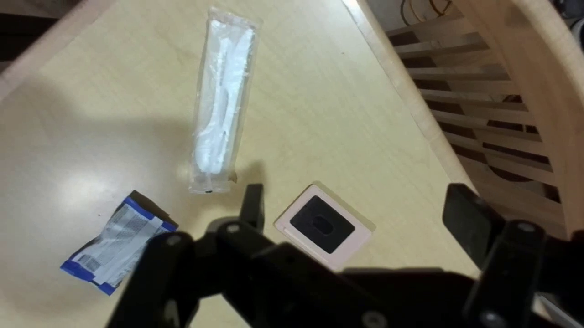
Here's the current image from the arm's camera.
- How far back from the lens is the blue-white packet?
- 41.3 cm
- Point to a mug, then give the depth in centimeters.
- not visible
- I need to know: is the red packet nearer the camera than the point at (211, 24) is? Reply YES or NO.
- no red packet in this image
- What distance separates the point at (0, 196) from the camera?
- 40.0 cm
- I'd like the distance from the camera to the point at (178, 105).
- 38.2 cm
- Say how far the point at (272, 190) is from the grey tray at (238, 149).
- no grey tray visible
